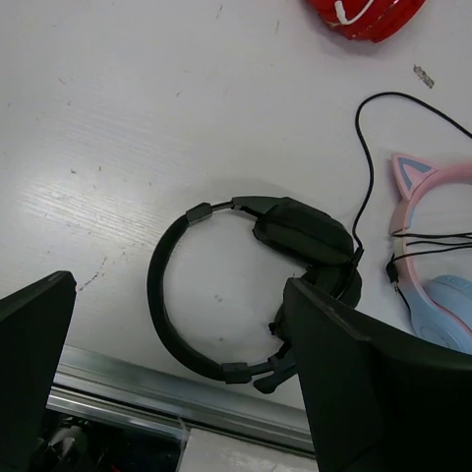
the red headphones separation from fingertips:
36 centimeters
